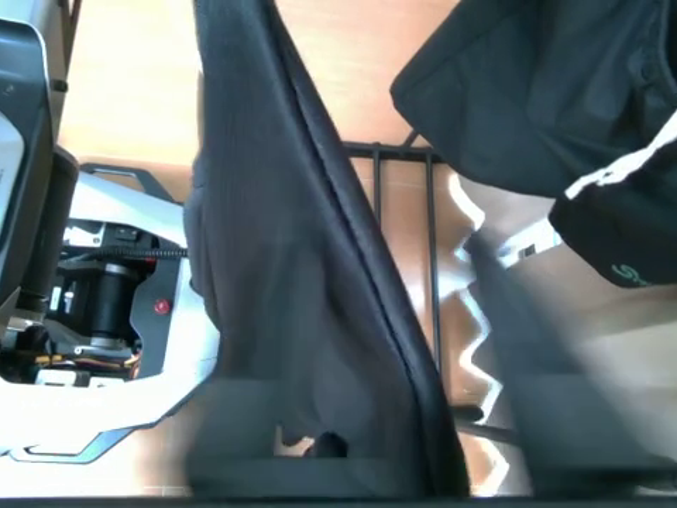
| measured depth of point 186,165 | 123 centimetres. |
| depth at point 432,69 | 64 centimetres. |
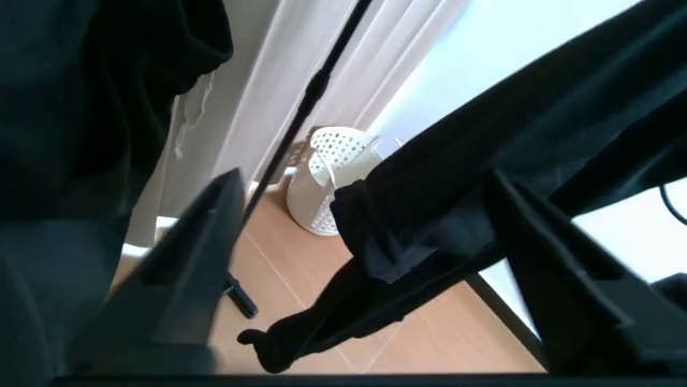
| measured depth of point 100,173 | 23 centimetres. |
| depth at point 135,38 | 21 centimetres. |
